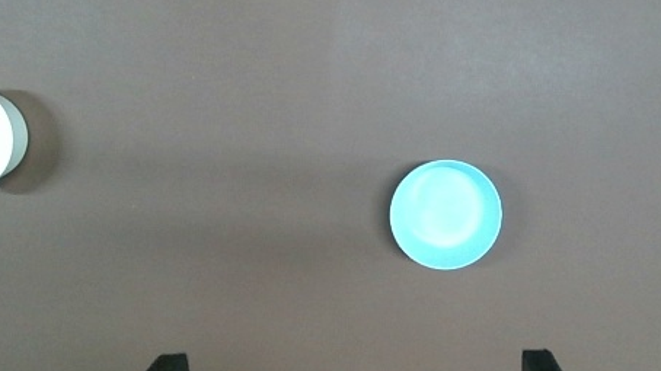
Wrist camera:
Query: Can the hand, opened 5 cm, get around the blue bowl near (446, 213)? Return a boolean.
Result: False
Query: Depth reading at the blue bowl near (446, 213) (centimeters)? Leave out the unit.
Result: 63.2
